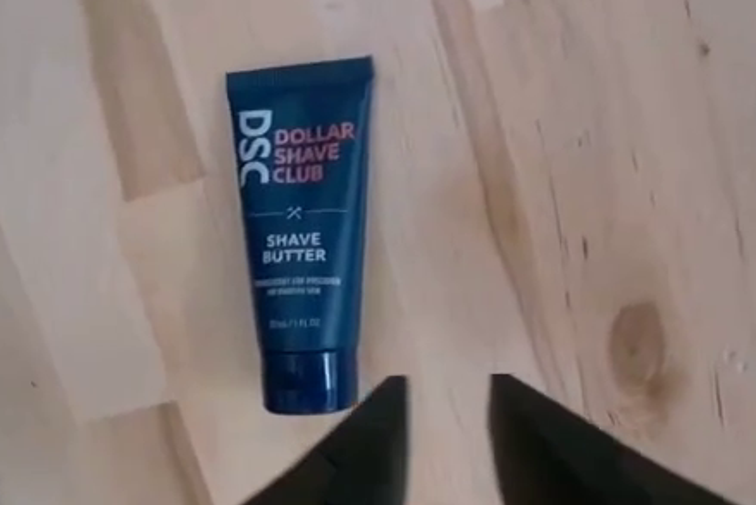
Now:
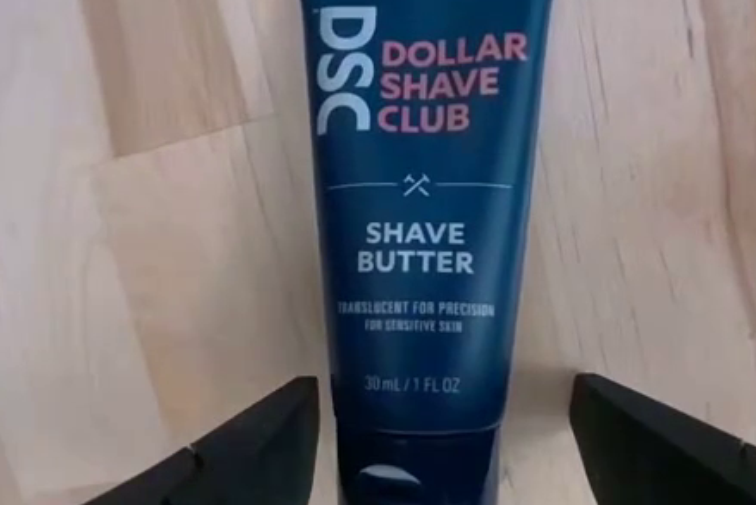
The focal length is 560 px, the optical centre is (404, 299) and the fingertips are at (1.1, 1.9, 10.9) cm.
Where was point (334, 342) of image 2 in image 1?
[257, 304]
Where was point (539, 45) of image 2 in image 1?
[364, 128]
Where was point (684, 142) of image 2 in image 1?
[460, 177]
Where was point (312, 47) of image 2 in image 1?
[236, 135]
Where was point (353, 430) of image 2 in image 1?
[271, 351]
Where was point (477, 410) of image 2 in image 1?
[332, 336]
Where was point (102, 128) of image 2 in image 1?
[117, 182]
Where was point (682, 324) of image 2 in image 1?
[471, 286]
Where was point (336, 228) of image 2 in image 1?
[251, 239]
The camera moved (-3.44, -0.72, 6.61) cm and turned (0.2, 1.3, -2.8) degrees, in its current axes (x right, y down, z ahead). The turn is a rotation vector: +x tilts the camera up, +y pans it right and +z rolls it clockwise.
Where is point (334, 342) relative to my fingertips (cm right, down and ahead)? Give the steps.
Same point in image 1: (257, 304)
Lens distortion: small
With the camera's turn undone = (257, 304) rotated by (-0.2, -1.3, 2.8) degrees = (243, 298)
Disparity in x = 243 − 334 = -91 px
Pixels from centre = 243 − 404 = -161 px
Depth = (focal length × move right − pixels from centre × move ahead) / disparity = (560 × (-3.44) − (-161) × 6.61) / (-91) = (-1926.4 − (-1064.21)) / (-91) = -862.19 / (-91) = 9.5 cm
Right of the camera = (x − centre x) × depth / focal length = (334 − 404) × 9.5 / 560 = -1.2 cm
Down from the camera = (y − centre y) × depth / focal length = (342 − 299) × 9.5 / 560 = 0.7 cm
Offset = (right, down, depth) − fingertips = (-1.2, 0.7, 9.5) − (1.1, 1.9, 10.9) = (-2.3, -1.2, -1.4) cm
Would closing now pinch that exact spot? maybe
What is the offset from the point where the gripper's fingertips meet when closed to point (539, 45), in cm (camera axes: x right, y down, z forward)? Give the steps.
Same point in image 1: (364, 128)
Lens distortion: small
With the camera's turn undone = (364, 128) rotated by (-0.2, -1.3, 2.8) degrees = (360, 128)
Disparity in x = 360 − 539 = -179 px
Pixels from centre = 360 − 404 = -44 px
Depth = (focal length × move right − pixels from centre × move ahead) / disparity = (560 × (-3.44) − (-44) × 6.61) / (-179) = (-1926.4 − (-290.84)) / (-179) = -1635.56 / (-179) = 9.1 cm
Right of the camera = (x − centre x) × depth / focal length = (539 − 404) × 9.1 / 560 = 2.2 cm
Down from the camera = (y − centre y) × depth / focal length = (45 − 299) × 9.1 / 560 = -4.1 cm
Offset = (right, down, depth) − fingertips = (2.2, -4.1, 9.1) − (1.1, 1.9, 10.9) = (1.1, -6.0, -1.8) cm
Would closing now pinch that exact spot? no
